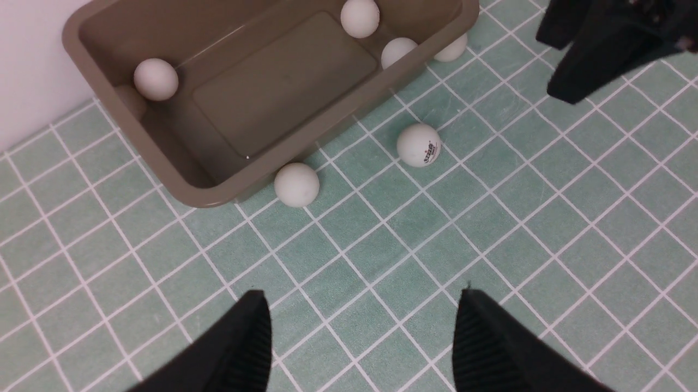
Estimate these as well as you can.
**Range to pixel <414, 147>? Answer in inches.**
About 17.3in from the camera.

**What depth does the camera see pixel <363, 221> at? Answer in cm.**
It's 44.8cm away.

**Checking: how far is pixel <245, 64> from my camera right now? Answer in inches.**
Around 20.1in.

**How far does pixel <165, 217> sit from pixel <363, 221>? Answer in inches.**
approx 7.1in

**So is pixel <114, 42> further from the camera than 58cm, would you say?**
no

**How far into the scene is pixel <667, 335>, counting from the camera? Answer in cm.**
Approximately 40.9cm.

